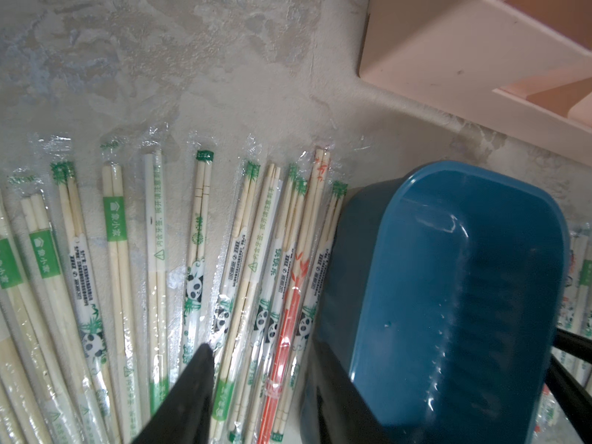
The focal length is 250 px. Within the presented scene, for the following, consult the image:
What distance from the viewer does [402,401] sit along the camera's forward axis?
0.240 m

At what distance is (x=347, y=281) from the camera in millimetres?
170

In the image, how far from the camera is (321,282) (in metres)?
0.204

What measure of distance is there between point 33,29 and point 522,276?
1.230 feet

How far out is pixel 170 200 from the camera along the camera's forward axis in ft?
0.532

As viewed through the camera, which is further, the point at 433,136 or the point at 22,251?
the point at 433,136

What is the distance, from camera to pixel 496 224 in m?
0.225

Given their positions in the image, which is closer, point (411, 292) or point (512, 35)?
point (512, 35)

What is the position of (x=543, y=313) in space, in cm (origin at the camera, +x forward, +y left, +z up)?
(20.6, -17.8, -6.2)

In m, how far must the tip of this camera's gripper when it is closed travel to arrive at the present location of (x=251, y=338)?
0.102

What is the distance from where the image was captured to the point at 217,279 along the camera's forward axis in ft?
0.582

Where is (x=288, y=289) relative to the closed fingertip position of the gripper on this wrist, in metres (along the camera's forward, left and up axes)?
(0.101, -0.005, -0.001)

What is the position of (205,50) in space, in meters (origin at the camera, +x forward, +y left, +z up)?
(0.163, 0.063, 0.111)

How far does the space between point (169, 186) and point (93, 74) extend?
7.9 cm

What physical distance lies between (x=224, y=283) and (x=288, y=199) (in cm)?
7.5

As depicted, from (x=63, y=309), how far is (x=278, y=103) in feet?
0.644

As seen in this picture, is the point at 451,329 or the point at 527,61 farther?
the point at 451,329

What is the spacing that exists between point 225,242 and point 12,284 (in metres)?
0.130

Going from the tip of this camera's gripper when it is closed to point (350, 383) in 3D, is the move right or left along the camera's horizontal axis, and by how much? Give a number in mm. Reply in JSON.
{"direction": "right", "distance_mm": 27}

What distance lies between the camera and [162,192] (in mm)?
158

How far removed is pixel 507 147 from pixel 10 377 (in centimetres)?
43.3

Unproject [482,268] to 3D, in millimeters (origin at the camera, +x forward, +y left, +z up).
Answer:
(242, -162, -38)

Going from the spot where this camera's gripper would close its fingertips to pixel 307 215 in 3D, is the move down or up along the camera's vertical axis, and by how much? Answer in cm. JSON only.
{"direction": "up", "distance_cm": 5.3}

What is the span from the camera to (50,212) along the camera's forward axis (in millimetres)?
137

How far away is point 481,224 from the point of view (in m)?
0.236
